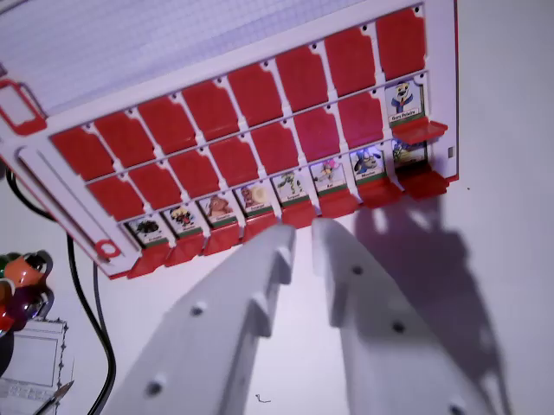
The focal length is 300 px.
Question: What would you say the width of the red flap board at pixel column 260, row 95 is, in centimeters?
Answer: 2.7 centimeters.

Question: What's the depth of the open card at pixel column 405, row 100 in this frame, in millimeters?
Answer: 207 millimeters.

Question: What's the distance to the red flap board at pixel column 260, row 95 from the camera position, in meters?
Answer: 0.192 meters.

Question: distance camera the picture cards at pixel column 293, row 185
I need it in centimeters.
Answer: 23.8 centimeters.

